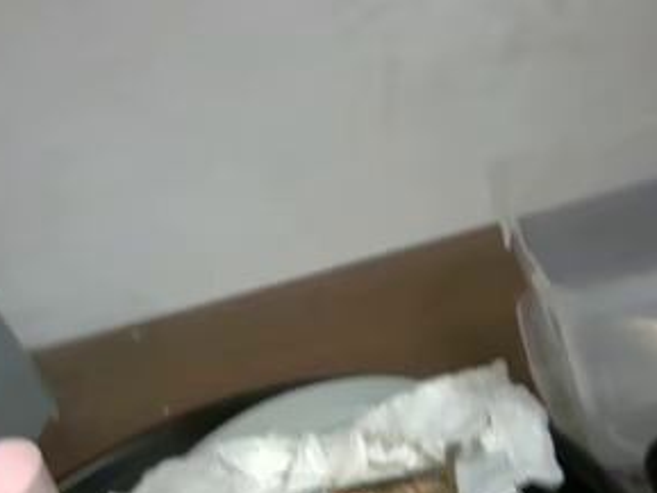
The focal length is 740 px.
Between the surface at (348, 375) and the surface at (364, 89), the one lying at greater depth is the surface at (364, 89).
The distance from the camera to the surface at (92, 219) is 63.3 centimetres.
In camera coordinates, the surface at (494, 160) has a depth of 60.7 centimetres.
